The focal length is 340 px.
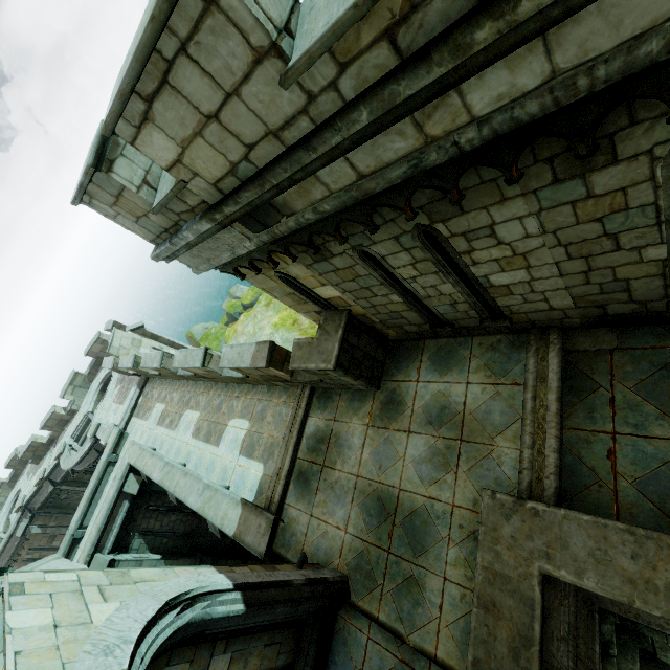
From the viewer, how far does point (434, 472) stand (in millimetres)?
5668

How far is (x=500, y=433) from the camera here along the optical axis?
523 centimetres

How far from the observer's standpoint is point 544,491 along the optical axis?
14.8 feet

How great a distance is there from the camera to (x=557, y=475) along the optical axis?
4496 mm

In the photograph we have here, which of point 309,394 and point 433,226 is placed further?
point 309,394

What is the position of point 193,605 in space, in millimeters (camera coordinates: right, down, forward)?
(-1662, 3171, 3926)

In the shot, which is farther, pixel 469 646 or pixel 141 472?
pixel 141 472

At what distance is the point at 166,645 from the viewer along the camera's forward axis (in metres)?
3.71

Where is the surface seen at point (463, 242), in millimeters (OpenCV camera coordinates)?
(1536, -1109, 4012)

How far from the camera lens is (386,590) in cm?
540

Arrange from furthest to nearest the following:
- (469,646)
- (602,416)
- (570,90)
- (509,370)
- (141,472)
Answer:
(141,472) → (509,370) → (602,416) → (469,646) → (570,90)

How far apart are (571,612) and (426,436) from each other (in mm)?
2787

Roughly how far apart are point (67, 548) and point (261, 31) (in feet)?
68.7

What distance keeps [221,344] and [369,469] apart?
3165 centimetres

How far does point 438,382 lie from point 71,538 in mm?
18606

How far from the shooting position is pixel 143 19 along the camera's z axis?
8.66 ft

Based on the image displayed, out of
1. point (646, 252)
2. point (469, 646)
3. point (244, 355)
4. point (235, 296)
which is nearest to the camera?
point (646, 252)

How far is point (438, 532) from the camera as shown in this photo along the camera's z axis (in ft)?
17.2

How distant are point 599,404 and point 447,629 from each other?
12.3 feet

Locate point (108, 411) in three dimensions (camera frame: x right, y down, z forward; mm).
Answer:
(-13743, 4666, 20312)

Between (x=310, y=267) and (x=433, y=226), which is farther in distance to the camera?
(x=310, y=267)

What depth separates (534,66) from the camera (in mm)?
2064

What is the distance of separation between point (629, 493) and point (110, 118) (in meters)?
7.04
